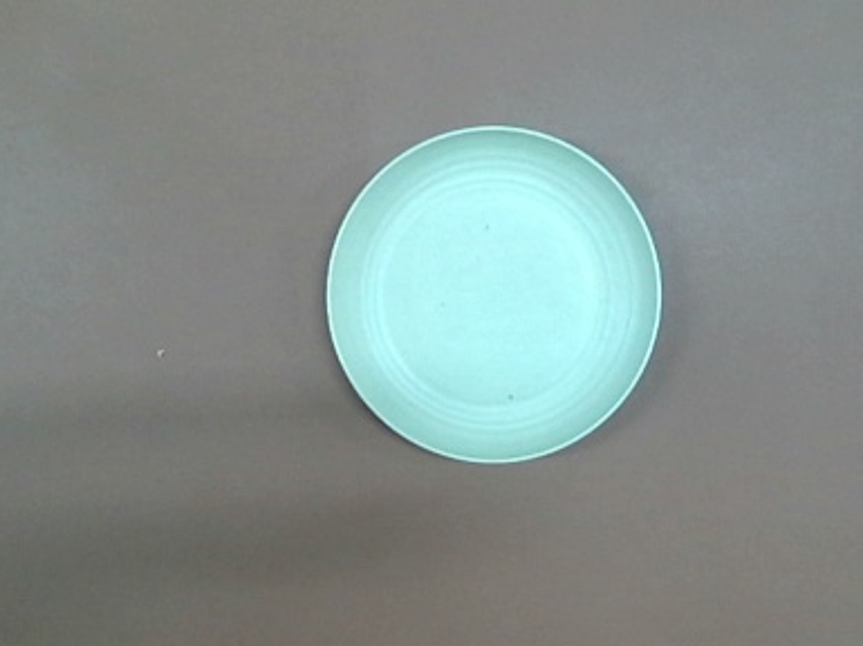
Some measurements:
| the plate width estimate | 0.225 m |
